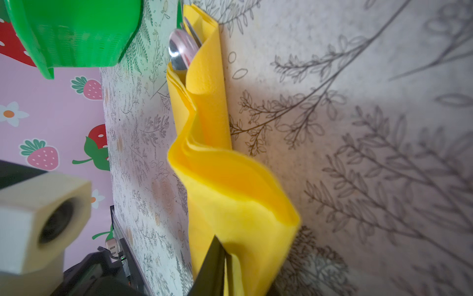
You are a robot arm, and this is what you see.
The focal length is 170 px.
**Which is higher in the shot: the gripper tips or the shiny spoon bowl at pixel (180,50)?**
The shiny spoon bowl at pixel (180,50)

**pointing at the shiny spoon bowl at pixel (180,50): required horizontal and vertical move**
Left by 1.2 inches, up by 3.5 inches

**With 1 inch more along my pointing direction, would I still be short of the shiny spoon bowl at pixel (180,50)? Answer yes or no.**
Yes

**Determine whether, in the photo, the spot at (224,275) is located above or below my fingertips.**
Below

